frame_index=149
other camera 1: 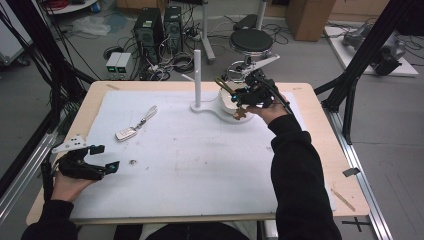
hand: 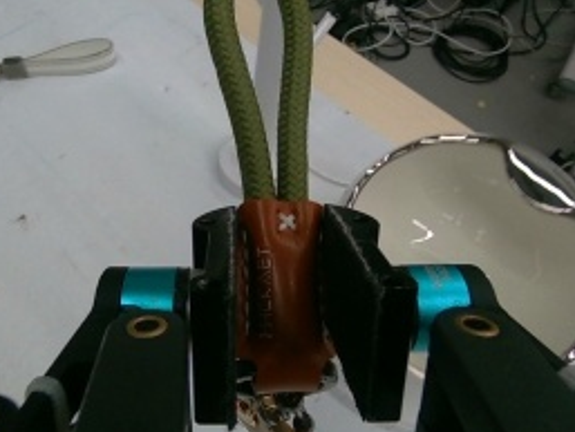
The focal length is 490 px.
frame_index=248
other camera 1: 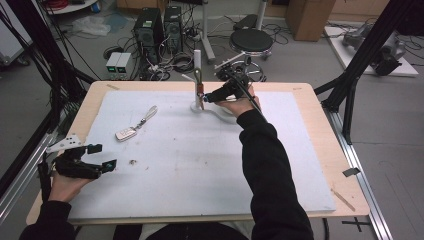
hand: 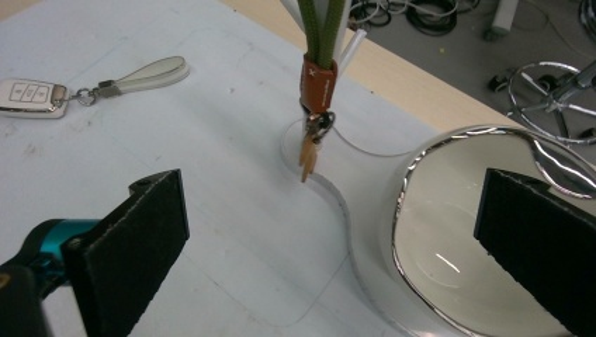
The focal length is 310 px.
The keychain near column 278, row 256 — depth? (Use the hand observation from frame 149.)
It's 3.9 in away.
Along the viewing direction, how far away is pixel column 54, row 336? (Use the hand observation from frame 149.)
10.8 in, roughly.
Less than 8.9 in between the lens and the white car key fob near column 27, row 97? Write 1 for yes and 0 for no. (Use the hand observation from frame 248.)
0
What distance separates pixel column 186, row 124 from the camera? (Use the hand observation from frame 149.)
The depth is 14.8 in.
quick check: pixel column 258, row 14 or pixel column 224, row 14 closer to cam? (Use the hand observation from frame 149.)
pixel column 224, row 14
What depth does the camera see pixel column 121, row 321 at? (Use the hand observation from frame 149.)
It's 2.7 in away.
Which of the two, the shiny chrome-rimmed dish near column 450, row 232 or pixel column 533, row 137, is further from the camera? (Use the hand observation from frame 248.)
The shiny chrome-rimmed dish near column 450, row 232, it's more distant.
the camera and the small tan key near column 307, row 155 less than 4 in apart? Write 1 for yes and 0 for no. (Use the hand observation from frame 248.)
0
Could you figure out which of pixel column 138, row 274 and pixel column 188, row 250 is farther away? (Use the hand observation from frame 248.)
Pixel column 188, row 250 sits farther back.
